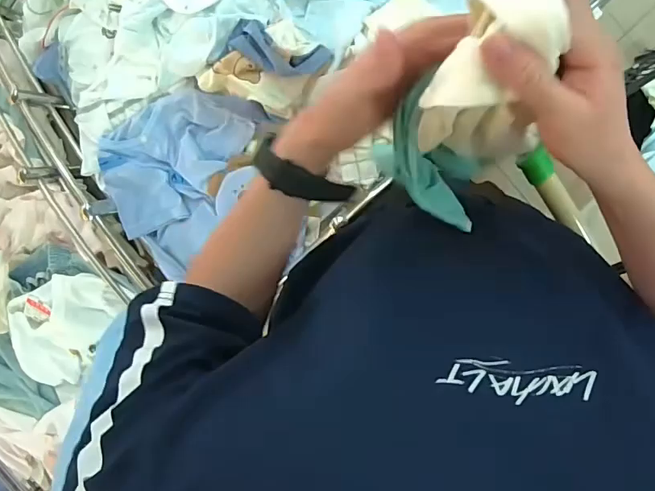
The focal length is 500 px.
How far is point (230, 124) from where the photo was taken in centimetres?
65.6

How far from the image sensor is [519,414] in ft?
0.74

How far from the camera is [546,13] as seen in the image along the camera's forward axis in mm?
205

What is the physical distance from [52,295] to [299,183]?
0.52 metres

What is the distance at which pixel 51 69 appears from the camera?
696 millimetres

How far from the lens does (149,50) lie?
639mm

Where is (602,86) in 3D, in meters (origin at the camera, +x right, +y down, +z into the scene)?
(0.142, -0.081, 0.219)

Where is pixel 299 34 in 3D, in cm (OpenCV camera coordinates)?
(-4.1, -27.2, 60.4)

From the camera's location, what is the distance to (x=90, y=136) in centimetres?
68.9

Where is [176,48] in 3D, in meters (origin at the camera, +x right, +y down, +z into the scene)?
(-0.213, -0.261, 0.616)

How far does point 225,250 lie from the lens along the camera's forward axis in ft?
1.26

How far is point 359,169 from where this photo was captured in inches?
26.58

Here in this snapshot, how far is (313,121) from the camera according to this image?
0.33 meters
